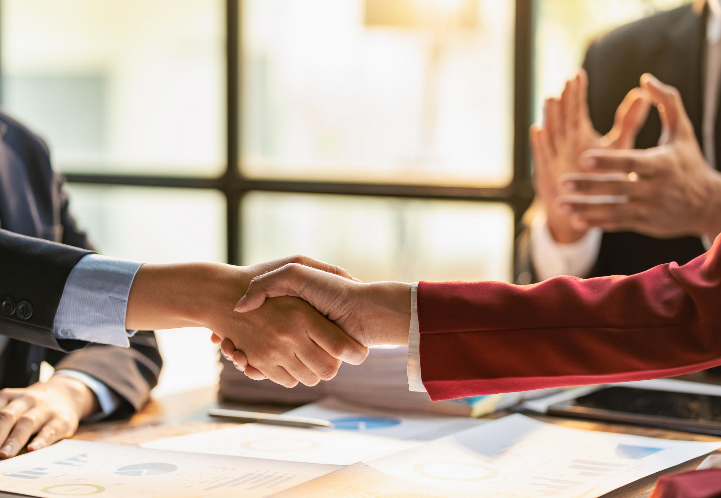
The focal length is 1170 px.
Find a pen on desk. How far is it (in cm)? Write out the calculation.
Position in the image: (269, 418)
Endpoints: (207, 412), (331, 425)
Apparent size = √((331 - 207)² + (425 - 412)²) = 125 px
Physical size ≈ 12.2 cm
Depth = focal length × physical size / apparent size = 1170 × 12.2 / 125 = 114.2 cm
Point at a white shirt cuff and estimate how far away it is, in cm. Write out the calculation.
Position in the image: (414, 345)
Endpoints: (414, 283), (416, 392)
Apparent size = √((416 - 414)² + (392 - 283)²) = 109 px
Physical size ≈ 9.6 cm
Depth = focal length × physical size / apparent size = 1170 × 9.6 / 109 = 103.0 cm
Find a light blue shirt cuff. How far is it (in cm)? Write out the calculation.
Position in the image: (96, 301)
Endpoints: (80, 340), (114, 257)
Apparent size = √((114 - 80)² + (340 - 257)²) = 90 px
Physical size ≈ 8.2 cm
Depth = focal length × physical size / apparent size = 1170 × 8.2 / 90 = 106.6 cm
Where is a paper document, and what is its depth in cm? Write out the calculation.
Position in the image: (287, 443)
Endpoints: (144, 443), (416, 443)
Apparent size = 416 - 144 = 272 px
Physical size ≈ 24.9 cm
Depth = focal length × physical size / apparent size = 1170 × 24.9 / 272 = 107.1 cm
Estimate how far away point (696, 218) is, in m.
1.468
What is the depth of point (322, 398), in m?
1.238
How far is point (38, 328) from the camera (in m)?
1.053
